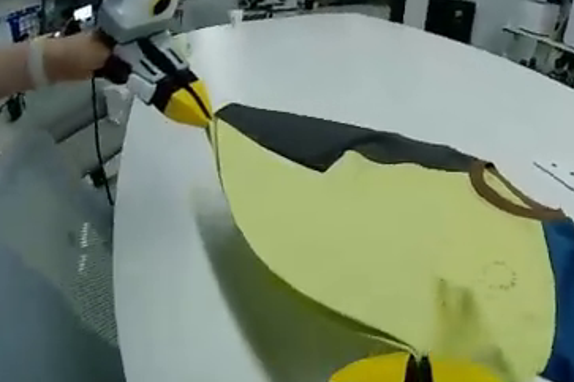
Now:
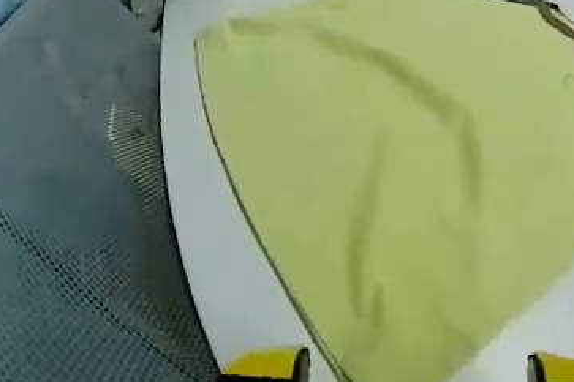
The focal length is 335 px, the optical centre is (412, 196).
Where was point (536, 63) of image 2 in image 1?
[456, 258]
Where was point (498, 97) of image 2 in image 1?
[407, 316]
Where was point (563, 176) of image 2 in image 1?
out of view
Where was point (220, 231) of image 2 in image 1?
out of view
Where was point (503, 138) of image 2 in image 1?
hidden
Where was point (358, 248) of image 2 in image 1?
out of view
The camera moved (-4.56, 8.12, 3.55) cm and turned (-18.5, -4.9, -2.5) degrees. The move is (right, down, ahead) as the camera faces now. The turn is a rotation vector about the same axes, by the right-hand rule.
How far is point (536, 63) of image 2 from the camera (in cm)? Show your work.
Match in image 1: (456, 258)
Lens distortion: too large to triangulate
Estimated depth: about 27.3 cm
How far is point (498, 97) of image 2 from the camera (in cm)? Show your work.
Match in image 1: (407, 316)
Lens distortion: too large to triangulate
Estimated depth: about 22.5 cm
